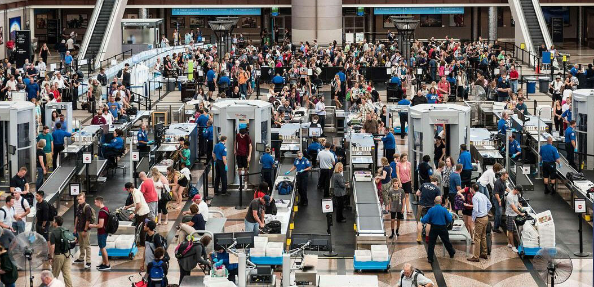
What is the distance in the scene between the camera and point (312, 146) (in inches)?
897

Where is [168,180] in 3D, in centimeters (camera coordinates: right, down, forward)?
(-268, 78, 2081)

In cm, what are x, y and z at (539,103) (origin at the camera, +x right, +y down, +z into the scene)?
(862, -143, 3528)

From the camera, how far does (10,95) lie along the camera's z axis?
3046 centimetres

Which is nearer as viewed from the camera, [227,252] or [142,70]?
[227,252]

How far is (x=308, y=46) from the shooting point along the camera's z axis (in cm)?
4512

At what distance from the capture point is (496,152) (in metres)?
22.7

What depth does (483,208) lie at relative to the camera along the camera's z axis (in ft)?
54.9

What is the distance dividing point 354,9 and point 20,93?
34.2 metres

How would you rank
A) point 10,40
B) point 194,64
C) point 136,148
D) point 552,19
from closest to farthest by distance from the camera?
point 136,148 → point 194,64 → point 10,40 → point 552,19

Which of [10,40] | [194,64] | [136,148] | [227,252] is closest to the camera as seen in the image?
[227,252]

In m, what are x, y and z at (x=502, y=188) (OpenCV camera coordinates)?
(3.72, 0.81, 17.96)

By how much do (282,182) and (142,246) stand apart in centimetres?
374

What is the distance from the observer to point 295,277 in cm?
1415

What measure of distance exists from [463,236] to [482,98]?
15318mm

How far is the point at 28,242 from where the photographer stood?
1388 centimetres

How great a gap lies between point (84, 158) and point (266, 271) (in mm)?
9214

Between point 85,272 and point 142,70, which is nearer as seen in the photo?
point 85,272

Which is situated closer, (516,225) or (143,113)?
(516,225)

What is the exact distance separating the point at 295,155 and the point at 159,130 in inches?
153

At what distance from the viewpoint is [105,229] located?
54.0ft

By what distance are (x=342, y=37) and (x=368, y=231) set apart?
132ft

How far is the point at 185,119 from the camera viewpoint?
29271 mm
